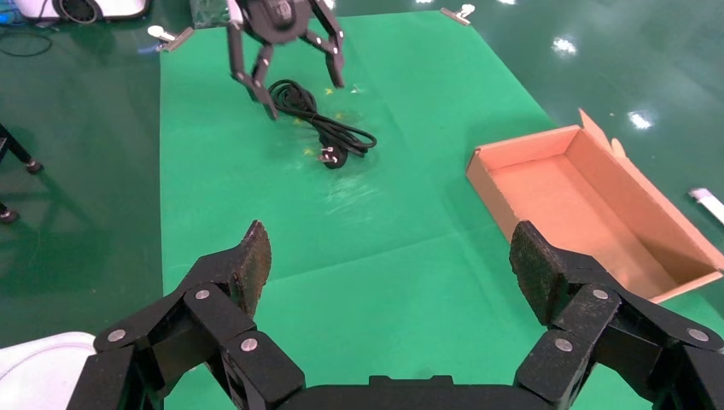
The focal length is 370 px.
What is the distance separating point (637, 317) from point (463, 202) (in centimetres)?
40.1

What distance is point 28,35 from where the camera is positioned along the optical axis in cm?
172.5

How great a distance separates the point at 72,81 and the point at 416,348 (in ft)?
6.335

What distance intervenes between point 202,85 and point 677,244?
675mm

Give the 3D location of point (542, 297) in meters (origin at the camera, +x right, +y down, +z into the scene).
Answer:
(0.058, 0.029, 0.120)

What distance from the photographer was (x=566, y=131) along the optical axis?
20.17 inches

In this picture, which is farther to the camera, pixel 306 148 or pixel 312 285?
pixel 306 148

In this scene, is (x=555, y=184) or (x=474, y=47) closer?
(x=555, y=184)

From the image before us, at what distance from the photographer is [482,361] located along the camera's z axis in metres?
0.365

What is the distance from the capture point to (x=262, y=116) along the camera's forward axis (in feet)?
1.779

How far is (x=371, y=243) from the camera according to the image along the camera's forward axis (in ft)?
1.428

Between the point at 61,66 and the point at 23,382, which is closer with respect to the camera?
the point at 23,382

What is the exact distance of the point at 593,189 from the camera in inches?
20.58

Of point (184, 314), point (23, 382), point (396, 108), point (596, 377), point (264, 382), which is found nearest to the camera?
point (264, 382)

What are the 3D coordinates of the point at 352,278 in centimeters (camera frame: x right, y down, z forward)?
(-1.3, 7.5, 40.5)

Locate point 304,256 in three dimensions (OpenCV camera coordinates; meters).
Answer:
(-0.067, 0.053, 0.416)

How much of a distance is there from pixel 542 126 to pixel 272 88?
43.6 cm

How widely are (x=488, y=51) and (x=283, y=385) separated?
772 mm

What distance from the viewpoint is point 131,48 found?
5.867ft

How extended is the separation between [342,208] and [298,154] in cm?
10.9

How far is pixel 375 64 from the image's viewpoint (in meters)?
0.650

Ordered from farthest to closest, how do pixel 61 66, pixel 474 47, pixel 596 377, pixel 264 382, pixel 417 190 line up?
1. pixel 61 66
2. pixel 474 47
3. pixel 417 190
4. pixel 596 377
5. pixel 264 382

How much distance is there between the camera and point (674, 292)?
1.284 ft
